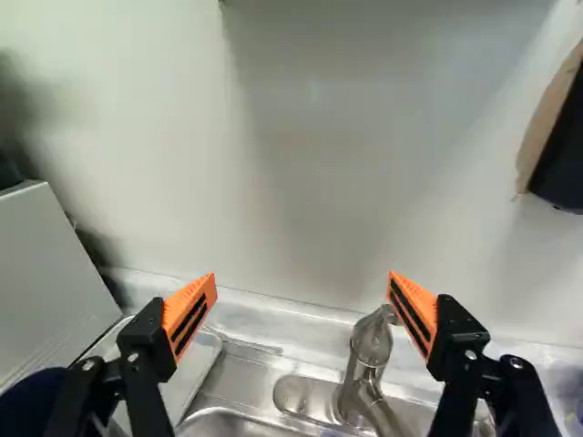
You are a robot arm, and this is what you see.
Input: Give the 3D distance separating pixel (74, 260) and pixel (195, 324). Answer in cm. Roughly is fine. Answer in JSON.
Output: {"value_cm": 36}
Input: How far is pixel (74, 260) from me, looking through this camera, in cm? Roughly is fine. Answer in JSON.
Output: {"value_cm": 35}
Input: Measure pixel (407, 216) to pixel (52, 147), straight line. Answer in cm. Roughly is fine. Answer in JSON.
Output: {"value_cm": 59}
Input: Figure out whether pixel (542, 310) or pixel (195, 324) is nearer the camera. Answer in JSON.
Output: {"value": "pixel (195, 324)"}
Input: depth from camera for pixel (407, 216)
Answer in cm. Roughly is fine. Answer in JSON.
Output: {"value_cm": 28}
Input: I want the one farther from the camera, pixel (475, 174) or pixel (189, 228). Answer in JSON.
Output: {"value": "pixel (189, 228)"}
